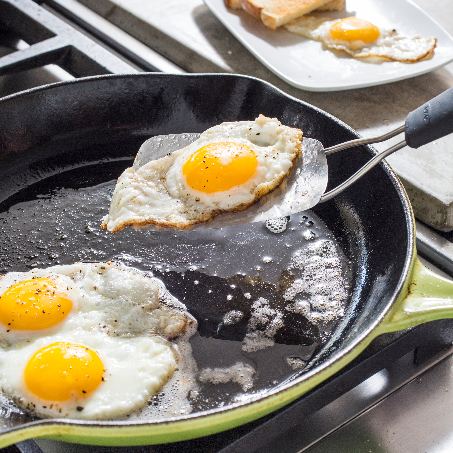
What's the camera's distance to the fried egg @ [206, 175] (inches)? Looks like 14.6 in.
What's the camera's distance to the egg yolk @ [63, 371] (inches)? Looks like 12.0 in.
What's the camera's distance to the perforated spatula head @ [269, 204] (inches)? Looks like 14.6 in.
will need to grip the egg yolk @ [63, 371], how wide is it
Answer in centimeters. Somewhere near 3.6 cm.
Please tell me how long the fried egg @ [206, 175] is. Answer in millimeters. around 119 mm
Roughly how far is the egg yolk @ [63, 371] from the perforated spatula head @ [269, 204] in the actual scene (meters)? It comes to 0.139 m.
